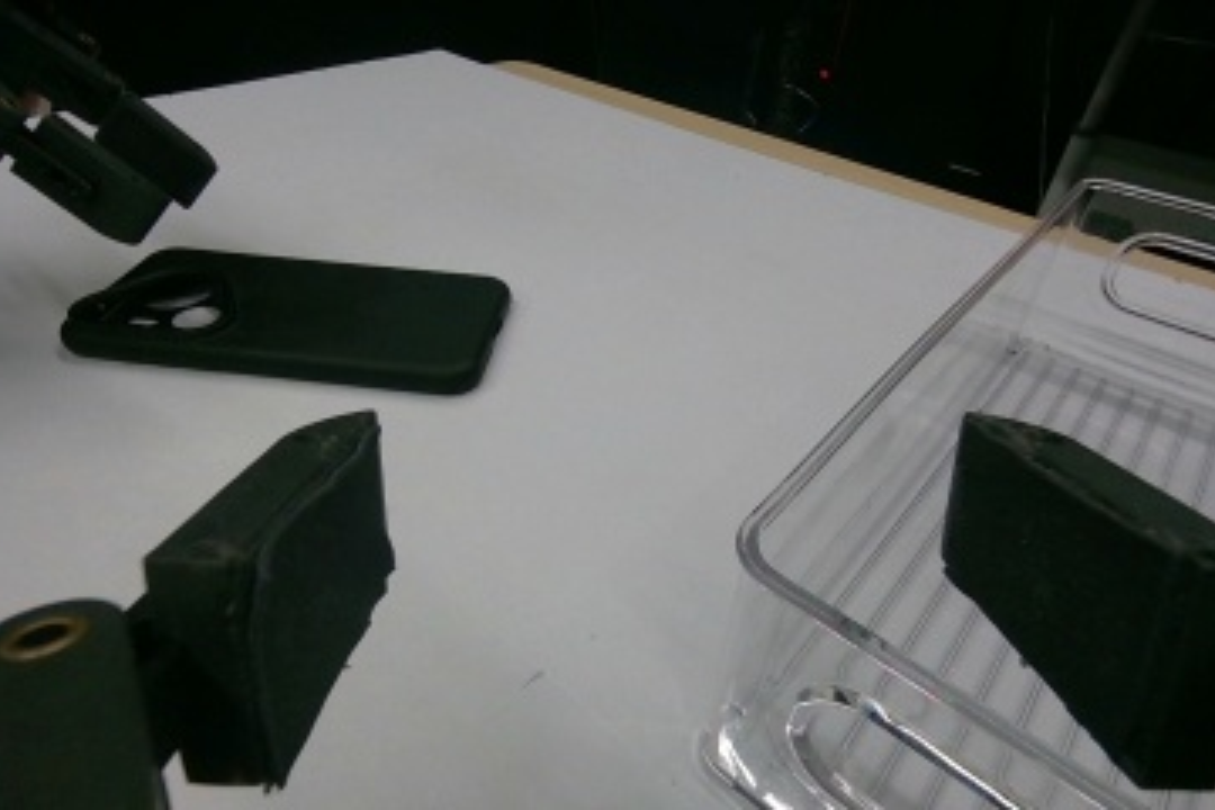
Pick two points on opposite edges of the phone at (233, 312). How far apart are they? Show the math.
Physical size ≈ 16.5 cm
Opposite edges: (82, 297), (495, 338)
Size in the image = √((495 − 82)² + (338 − 297)²) = 415 px
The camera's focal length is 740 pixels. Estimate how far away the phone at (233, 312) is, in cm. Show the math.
Distance from the camera = focal length × physical size / size in the image = 740 × 16.5 / 415 = 29.4 cm
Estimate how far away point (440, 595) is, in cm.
20.4
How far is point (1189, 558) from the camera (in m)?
0.06
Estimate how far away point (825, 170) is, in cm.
54.0
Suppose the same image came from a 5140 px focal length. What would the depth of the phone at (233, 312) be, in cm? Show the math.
Distance from the camera = focal length × physical size / size in the image = 5140 × 16.5 / 415 = 204.4 cm
